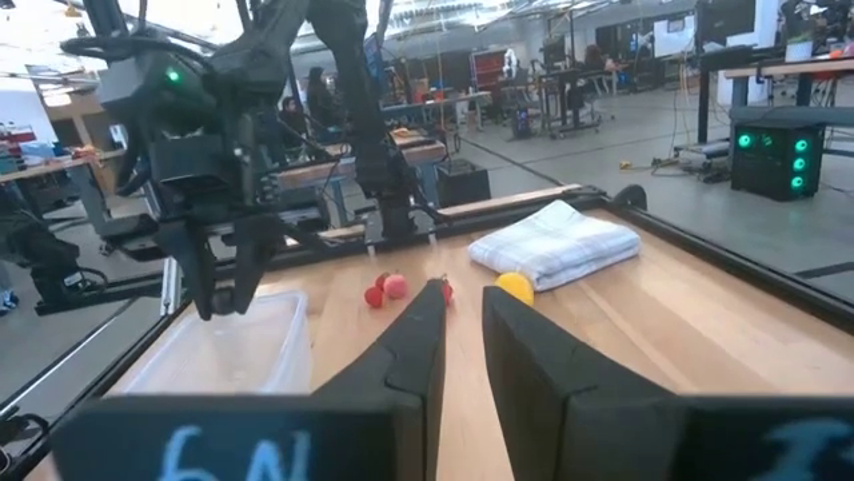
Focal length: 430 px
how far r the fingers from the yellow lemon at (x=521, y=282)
Approximately 36.3 centimeters.
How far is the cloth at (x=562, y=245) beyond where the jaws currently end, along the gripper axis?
39.3 centimeters more.
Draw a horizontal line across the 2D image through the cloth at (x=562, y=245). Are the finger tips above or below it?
In the 2D image, the finger tips are below the cloth at (x=562, y=245).
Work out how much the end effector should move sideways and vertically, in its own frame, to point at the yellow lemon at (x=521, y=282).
The gripper should go 8.8 centimeters to the right and 14.9 centimeters down.
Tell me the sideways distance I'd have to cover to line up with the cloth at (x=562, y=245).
15.2 centimeters to the right.
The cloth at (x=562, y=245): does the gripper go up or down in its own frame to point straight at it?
In the end effector's frame, pointing straight at the cloth at (x=562, y=245) requires the gripper to move down.
